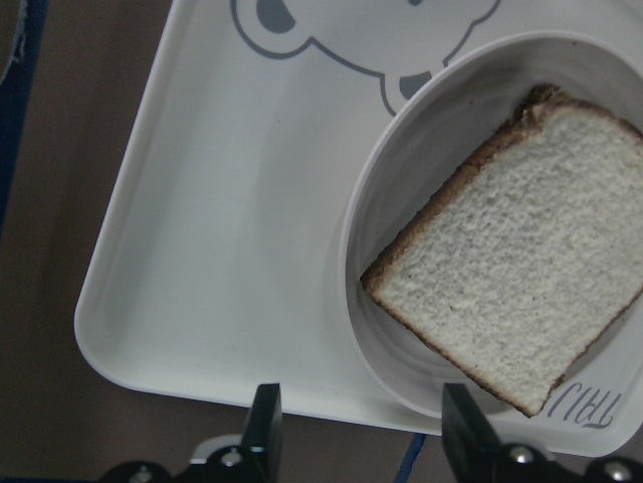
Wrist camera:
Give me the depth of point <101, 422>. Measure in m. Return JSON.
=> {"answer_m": 0.195}
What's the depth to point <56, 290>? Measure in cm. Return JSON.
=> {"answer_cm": 17.7}
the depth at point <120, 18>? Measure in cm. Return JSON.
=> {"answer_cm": 16.1}
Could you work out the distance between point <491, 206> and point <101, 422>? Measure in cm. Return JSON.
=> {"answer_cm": 18.7}
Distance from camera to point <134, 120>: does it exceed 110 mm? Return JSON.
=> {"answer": true}
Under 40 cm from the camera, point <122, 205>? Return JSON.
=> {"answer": true}
